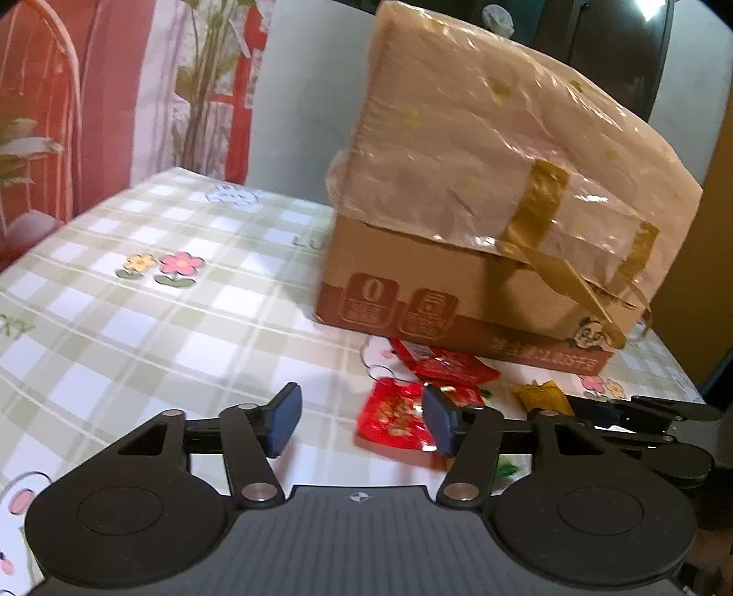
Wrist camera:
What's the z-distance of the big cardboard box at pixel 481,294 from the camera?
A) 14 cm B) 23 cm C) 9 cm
B)
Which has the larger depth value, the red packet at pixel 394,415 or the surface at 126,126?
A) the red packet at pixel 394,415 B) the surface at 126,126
B)
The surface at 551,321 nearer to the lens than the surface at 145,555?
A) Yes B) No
B)
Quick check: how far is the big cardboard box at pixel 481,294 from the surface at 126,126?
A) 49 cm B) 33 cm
A)
